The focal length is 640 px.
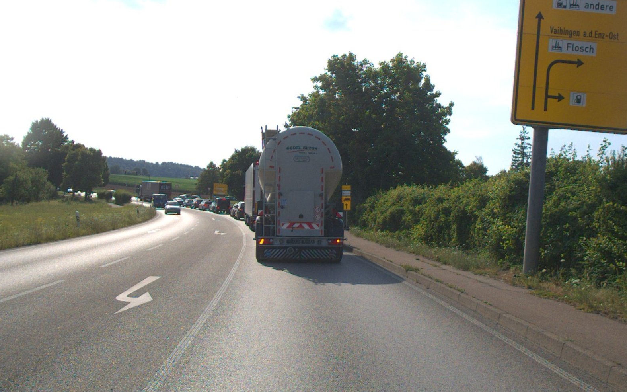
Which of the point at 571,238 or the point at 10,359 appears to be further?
the point at 571,238

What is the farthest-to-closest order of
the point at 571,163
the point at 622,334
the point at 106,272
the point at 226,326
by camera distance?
1. the point at 571,163
2. the point at 106,272
3. the point at 226,326
4. the point at 622,334

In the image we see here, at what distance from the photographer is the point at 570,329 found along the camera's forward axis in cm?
755

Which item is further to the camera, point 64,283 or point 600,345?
point 64,283

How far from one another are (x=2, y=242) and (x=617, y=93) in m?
18.0

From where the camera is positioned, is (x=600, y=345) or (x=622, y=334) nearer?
(x=600, y=345)

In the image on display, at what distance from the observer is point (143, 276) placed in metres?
13.8

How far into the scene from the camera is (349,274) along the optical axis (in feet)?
50.4

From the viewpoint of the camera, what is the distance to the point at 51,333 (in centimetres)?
766

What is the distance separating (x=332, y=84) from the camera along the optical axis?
4871cm

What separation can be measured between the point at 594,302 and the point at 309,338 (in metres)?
4.49

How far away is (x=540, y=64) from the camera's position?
42.9ft

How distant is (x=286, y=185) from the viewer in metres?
18.2

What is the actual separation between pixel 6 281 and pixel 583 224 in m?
11.0

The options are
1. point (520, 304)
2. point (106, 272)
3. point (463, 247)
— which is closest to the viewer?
point (520, 304)

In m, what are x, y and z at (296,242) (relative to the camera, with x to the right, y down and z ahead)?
(-0.47, 1.24, 18.08)

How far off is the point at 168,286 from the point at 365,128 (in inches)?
1354

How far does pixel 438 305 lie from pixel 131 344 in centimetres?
524

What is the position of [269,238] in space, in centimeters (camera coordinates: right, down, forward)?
(-122, 114, 1792)

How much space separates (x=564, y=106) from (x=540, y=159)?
3.49m

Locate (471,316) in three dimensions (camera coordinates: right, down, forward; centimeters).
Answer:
(231, 169, 931)

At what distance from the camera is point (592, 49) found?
13017 mm

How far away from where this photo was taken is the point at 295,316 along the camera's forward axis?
908cm
